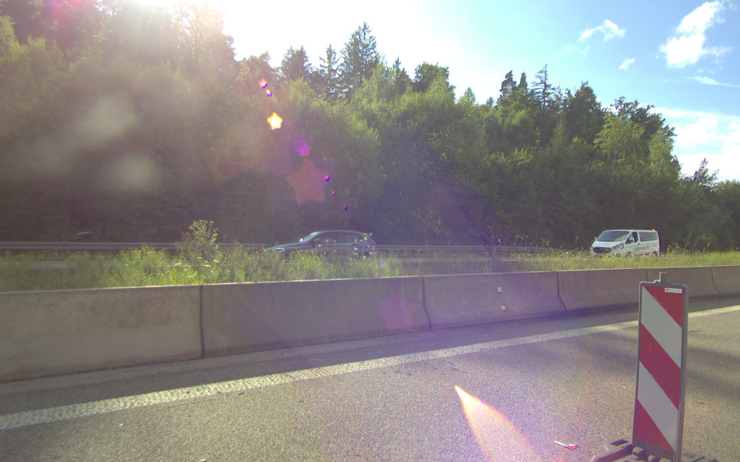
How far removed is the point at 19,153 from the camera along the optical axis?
66.5ft

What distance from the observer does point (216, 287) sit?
5.42 m

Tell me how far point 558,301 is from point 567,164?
40685 mm

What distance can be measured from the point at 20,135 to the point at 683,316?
2604 cm

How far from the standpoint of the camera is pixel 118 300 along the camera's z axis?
4.84 metres

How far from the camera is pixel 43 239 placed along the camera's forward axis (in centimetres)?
1893

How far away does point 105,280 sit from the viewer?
5.17 meters

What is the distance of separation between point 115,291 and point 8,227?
2207cm

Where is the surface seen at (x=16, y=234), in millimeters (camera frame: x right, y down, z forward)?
(-17568, 178, 21123)

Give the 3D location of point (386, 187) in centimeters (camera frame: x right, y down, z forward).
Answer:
(141, -346, 3546)

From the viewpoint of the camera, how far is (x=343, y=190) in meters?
30.4

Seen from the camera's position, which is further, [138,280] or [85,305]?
[138,280]

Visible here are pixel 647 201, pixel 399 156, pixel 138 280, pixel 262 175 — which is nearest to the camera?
pixel 138 280

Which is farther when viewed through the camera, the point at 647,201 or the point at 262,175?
the point at 647,201

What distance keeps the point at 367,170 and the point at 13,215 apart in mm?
20071

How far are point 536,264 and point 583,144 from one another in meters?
47.6

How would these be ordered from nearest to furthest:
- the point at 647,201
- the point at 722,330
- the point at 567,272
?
the point at 722,330 < the point at 567,272 < the point at 647,201

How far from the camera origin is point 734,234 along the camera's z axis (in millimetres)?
66826

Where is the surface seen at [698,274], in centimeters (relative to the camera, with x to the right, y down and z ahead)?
(936, 120, 1230)

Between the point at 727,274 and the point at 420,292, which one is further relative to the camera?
the point at 727,274

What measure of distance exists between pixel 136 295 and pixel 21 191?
2373 centimetres

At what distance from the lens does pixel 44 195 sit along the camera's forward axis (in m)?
21.0

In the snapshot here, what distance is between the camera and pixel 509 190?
1683 inches
